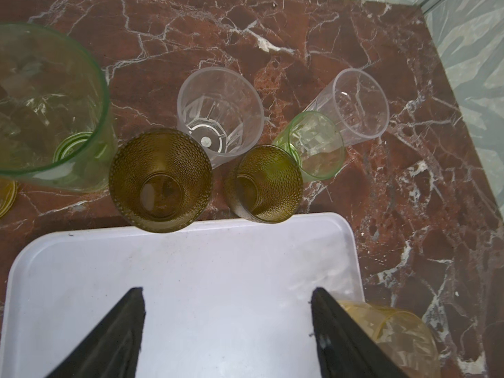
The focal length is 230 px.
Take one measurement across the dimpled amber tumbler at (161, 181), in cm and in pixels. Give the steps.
Actual size ≈ 7.7 cm
Edges: (135, 137), (187, 224)
Apparent size = sqrt((187 - 135)^2 + (224 - 137)^2) = 101 px
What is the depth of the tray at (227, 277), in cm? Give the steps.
Actual size ≈ 38.6 cm
Edges: (6, 295), (363, 295)
Apparent size = 363 - 6 = 357 px
Depth = focal length * actual size / apparent size = 230 * 38.6 / 357 = 24.9 cm
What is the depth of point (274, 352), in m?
0.27
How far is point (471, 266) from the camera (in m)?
0.40
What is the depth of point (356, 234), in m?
0.34
